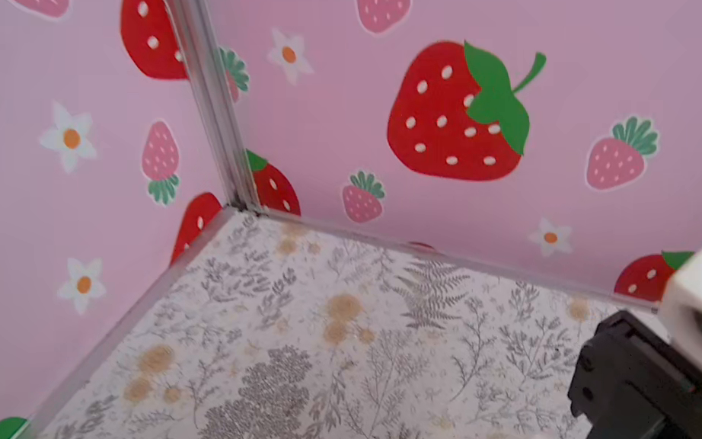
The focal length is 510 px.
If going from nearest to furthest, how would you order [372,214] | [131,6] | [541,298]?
[541,298] → [131,6] → [372,214]

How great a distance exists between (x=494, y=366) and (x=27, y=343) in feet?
1.65

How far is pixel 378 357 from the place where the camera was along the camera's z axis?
0.59 metres

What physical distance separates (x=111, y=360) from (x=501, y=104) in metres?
0.53

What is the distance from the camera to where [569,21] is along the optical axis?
21.04 inches

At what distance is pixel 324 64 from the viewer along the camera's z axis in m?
0.70

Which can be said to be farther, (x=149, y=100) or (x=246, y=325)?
(x=149, y=100)

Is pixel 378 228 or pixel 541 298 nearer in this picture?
pixel 541 298

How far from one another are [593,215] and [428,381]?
0.30 meters

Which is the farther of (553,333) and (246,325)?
(246,325)

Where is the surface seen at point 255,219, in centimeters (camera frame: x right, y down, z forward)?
(-13.4, 0.8, 80.8)

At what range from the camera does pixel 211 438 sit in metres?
0.54

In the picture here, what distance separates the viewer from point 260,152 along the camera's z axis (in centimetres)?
83.5

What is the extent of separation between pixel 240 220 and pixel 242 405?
311 mm

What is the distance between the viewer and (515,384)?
21.22 inches

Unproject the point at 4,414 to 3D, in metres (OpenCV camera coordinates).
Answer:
(-0.353, 0.194, 0.577)

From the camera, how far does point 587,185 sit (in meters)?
0.61

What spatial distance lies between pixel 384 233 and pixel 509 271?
0.21 metres

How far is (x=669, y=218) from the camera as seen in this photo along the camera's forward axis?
0.58 m

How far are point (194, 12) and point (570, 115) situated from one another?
0.47m

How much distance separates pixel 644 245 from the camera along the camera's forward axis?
2.020 ft

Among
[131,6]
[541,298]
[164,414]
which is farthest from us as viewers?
[131,6]

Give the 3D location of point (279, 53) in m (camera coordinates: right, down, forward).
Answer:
(-0.080, -0.184, 0.723)
